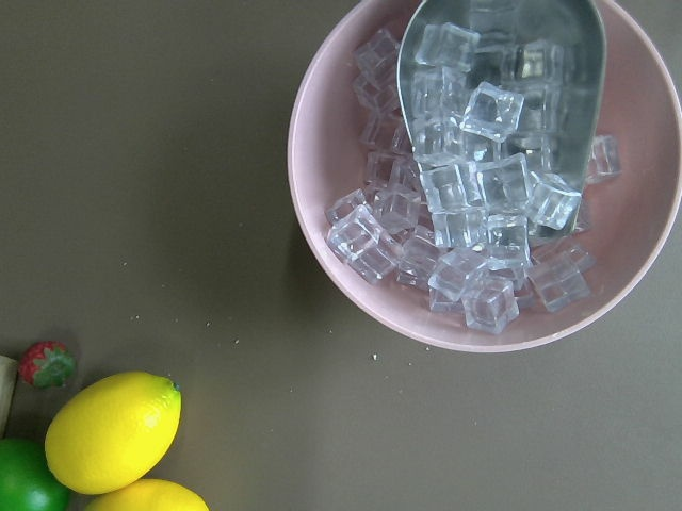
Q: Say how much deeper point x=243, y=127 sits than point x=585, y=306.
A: 0.093 m
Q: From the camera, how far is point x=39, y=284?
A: 0.359 m
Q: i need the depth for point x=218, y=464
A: 0.356 m
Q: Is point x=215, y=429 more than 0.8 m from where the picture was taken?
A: no
